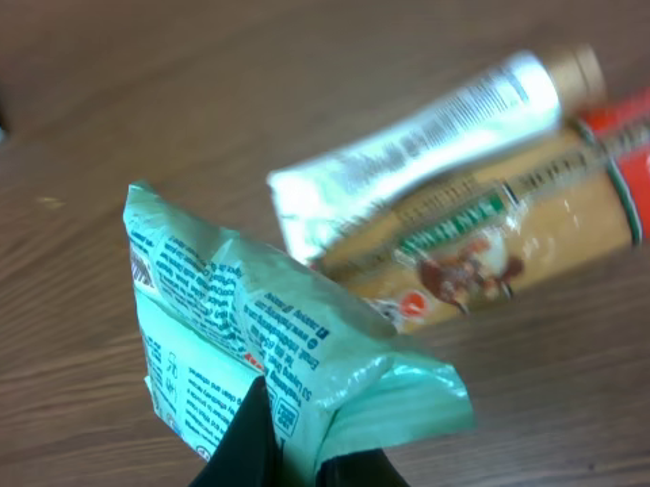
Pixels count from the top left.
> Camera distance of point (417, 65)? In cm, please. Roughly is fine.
Looks like 32 centimetres.
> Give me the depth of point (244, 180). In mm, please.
The depth is 350 millimetres.
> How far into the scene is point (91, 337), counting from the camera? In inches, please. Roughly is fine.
I'd say 15 inches.
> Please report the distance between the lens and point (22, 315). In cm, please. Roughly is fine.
That's 40 centimetres.
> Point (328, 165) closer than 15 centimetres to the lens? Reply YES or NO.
NO
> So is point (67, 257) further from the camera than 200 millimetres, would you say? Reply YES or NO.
YES
